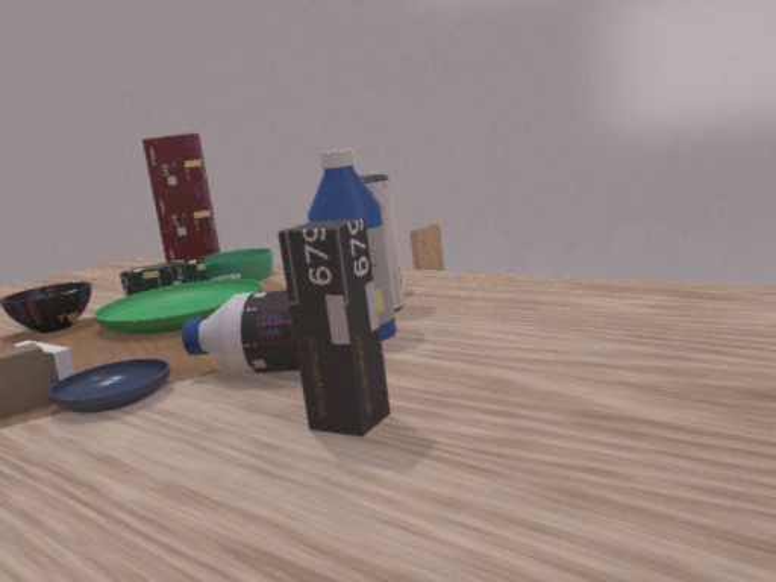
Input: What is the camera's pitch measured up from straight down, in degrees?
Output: 77 degrees
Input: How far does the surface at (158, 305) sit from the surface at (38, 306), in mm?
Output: 135 millimetres
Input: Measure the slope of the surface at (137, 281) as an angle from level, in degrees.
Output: 90 degrees
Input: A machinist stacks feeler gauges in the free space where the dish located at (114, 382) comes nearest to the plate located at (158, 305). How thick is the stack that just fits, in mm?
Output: 121 millimetres
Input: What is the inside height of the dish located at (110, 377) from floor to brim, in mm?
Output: 14 millimetres
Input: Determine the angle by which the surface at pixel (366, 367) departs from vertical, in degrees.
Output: 0 degrees
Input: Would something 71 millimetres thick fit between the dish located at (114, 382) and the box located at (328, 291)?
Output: Yes
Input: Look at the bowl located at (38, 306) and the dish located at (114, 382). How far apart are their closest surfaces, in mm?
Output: 232 millimetres
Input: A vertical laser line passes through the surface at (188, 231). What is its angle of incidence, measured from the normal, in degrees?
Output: 90 degrees
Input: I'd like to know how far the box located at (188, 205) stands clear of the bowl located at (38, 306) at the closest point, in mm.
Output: 182 millimetres
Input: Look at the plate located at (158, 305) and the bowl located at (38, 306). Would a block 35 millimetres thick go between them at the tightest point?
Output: No
